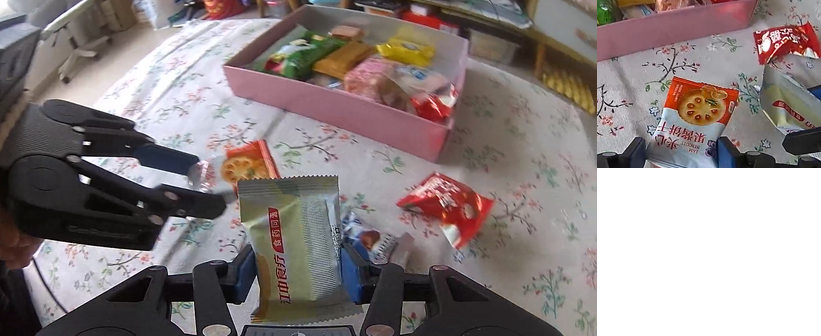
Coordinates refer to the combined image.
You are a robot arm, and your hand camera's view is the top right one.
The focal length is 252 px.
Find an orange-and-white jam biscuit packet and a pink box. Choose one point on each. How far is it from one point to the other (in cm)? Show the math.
Orange-and-white jam biscuit packet: pixel (693, 126), depth ≈ 15.6 cm
Pink box: pixel (642, 35), depth ≈ 24.4 cm
Offset across the image ≈ 8.8 cm
Depth offset = 24.4 - 15.6 = 8.8 cm
Distance = √(offset across the image² + depth offset²) = √(8.8² + 8.8²) = 12.4 cm
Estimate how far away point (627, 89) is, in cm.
23.0
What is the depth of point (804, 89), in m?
0.181
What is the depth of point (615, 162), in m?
0.104
